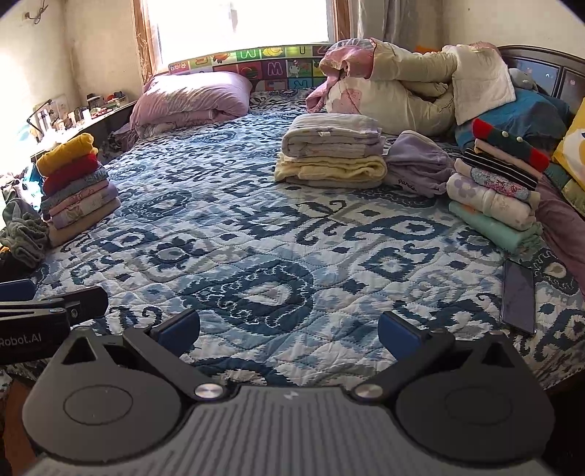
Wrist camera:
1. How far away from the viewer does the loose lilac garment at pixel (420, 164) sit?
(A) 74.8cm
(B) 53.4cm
B
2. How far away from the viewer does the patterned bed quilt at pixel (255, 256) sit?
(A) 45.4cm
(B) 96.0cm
A
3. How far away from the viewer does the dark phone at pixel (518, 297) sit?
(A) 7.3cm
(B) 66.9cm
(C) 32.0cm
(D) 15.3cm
C
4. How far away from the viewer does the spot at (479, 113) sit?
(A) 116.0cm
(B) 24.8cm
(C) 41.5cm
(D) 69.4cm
D
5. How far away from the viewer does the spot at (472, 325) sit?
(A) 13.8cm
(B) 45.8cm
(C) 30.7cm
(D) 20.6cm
C
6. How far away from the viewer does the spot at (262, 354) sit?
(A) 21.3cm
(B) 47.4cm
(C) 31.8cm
C
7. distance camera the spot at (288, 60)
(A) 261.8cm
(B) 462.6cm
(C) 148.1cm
C
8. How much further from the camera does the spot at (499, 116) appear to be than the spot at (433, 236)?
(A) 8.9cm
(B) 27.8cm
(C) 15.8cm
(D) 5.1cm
C
